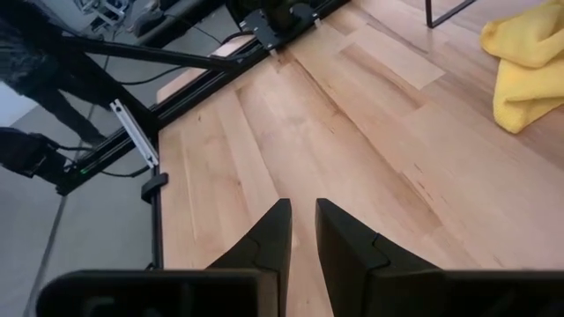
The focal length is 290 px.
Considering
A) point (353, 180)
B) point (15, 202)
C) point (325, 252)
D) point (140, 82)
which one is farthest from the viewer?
point (15, 202)

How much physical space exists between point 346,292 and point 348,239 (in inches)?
0.57

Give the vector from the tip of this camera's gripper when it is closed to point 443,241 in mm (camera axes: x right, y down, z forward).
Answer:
(139, 56, 155)

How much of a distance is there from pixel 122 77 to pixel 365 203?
1.786ft

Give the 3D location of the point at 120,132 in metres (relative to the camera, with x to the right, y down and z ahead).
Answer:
(-0.369, -0.065, 0.657)

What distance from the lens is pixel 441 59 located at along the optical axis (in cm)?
39.0

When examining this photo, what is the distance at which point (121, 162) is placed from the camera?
0.627m

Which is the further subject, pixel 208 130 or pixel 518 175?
pixel 208 130

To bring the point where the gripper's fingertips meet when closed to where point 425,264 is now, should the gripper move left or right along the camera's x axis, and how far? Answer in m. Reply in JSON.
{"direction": "right", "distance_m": 0.021}

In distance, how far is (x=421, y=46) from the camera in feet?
1.383

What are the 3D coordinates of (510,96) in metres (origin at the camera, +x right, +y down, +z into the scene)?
(0.228, -0.064, 0.284)

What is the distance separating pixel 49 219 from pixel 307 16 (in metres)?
2.676

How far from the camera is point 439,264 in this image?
0.256 metres

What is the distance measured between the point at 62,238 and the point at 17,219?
36.28 inches

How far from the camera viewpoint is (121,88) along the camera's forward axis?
559mm

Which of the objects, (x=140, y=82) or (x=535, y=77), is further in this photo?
(x=140, y=82)

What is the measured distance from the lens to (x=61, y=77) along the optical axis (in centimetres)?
50.8

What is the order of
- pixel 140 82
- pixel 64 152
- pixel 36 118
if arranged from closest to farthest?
pixel 140 82 → pixel 64 152 → pixel 36 118

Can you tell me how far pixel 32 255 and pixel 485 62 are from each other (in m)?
2.841

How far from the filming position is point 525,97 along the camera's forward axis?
0.913 feet

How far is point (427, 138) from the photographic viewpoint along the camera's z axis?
0.331 meters

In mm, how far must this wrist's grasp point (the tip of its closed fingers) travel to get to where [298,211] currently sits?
247

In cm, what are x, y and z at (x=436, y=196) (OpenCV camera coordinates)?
(15.7, 3.6, 29.0)

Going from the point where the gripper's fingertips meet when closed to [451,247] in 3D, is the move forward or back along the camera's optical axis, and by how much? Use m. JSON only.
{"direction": "forward", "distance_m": 0.150}

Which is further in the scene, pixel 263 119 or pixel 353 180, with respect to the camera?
pixel 263 119

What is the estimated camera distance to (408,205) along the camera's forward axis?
0.298m

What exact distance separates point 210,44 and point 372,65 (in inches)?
19.99
